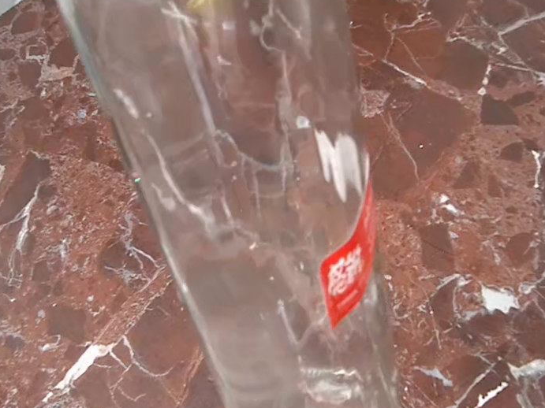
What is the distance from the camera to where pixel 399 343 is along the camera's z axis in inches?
12.73

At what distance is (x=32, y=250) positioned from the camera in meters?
0.427

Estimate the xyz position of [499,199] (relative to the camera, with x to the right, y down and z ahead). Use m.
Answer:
(0.151, -0.003, 0.347)

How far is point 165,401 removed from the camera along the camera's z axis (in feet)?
1.132

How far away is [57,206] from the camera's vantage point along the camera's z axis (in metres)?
0.441

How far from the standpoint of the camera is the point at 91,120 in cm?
47.6

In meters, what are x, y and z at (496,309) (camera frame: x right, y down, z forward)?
(0.135, 0.058, 0.316)

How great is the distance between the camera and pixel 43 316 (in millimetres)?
397

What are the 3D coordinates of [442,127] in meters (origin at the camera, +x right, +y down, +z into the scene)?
(0.125, -0.053, 0.382)

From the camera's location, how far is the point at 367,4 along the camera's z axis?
0.456 metres

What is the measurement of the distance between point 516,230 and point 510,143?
62 millimetres

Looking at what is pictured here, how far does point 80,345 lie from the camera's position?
1.242ft

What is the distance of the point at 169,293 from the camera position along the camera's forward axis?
1.242 ft
